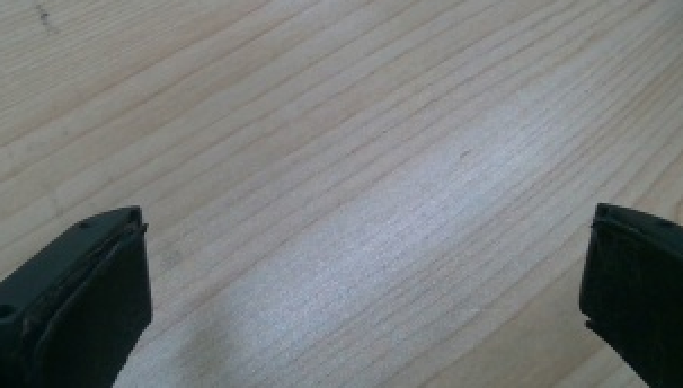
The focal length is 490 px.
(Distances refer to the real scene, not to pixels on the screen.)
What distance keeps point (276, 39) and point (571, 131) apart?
0.310ft

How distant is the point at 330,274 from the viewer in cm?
12.7

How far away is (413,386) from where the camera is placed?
11.6cm

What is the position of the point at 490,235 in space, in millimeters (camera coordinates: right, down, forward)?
(39, 11, 132)

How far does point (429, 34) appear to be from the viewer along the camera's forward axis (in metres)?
0.161

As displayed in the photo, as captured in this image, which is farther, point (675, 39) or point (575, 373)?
point (675, 39)

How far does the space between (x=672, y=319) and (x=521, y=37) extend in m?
0.109

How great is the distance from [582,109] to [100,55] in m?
0.151

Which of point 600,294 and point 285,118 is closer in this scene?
point 600,294

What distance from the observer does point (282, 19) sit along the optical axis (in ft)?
0.532

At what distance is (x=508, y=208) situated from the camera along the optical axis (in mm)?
136

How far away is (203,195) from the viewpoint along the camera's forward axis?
13.5 centimetres

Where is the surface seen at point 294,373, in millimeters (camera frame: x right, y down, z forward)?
(-11, 43, 116)

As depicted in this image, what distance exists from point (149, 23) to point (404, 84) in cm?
8.7

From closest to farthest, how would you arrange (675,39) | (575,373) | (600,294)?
(600,294) → (575,373) → (675,39)

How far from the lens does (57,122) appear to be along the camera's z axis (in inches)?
5.64

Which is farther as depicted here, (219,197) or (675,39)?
(675,39)

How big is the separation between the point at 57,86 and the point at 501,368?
151 millimetres

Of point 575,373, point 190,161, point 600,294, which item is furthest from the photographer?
point 190,161

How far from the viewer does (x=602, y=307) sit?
0.092 meters

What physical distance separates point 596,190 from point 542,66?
0.142 feet

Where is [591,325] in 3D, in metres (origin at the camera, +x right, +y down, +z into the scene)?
(0.048, 0.025, 0.096)

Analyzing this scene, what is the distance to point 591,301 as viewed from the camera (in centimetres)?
9.5
